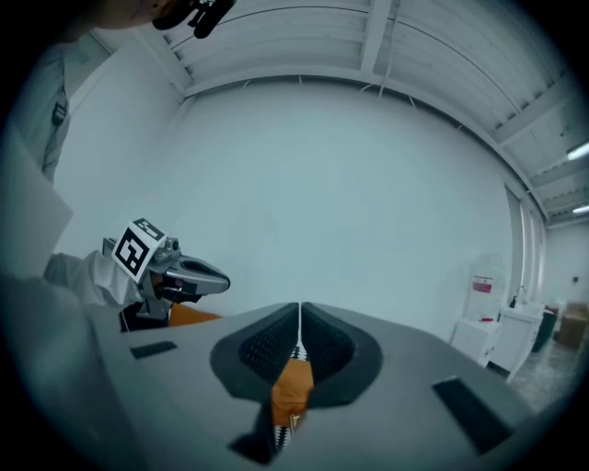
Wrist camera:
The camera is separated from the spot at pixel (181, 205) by 83 centimeters.
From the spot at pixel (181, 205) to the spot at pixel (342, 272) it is 116 centimeters.
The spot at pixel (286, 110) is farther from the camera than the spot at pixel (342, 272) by 13 centimeters.
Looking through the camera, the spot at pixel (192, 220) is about 80 centimeters away.
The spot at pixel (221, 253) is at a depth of 76 centimeters.
